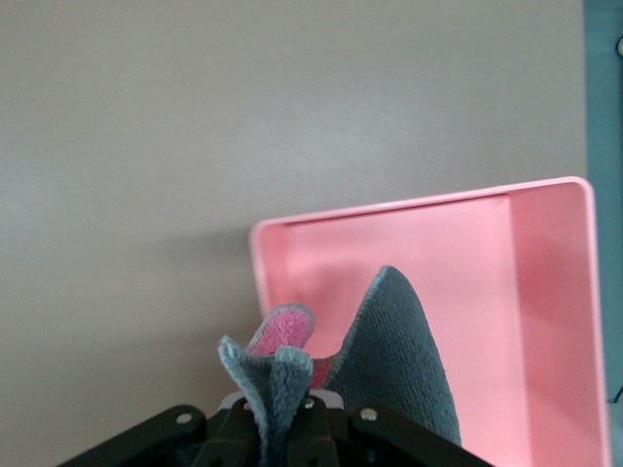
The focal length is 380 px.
The z-distance from the camera to the open pink bin @ (x=526, y=293) is 358 mm.
In terms of distance to the camera, between point (x=77, y=387) and the cloth @ (x=399, y=361) the larger belongs to point (x=77, y=387).
The camera is separated from point (x=484, y=182) by 359 mm.
Seen from the camera, point (x=296, y=222) lies at a depth of 367 mm.
Along the camera's viewing axis, point (x=160, y=218) is 372 mm out.
The distance of point (x=484, y=182) from the open pink bin @ (x=526, y=293) is about 113 mm.
Of point (x=37, y=410) and point (x=527, y=237), the one farther from the camera is point (x=37, y=410).
As far as I can tell, point (x=539, y=428) is 369 mm from the camera.
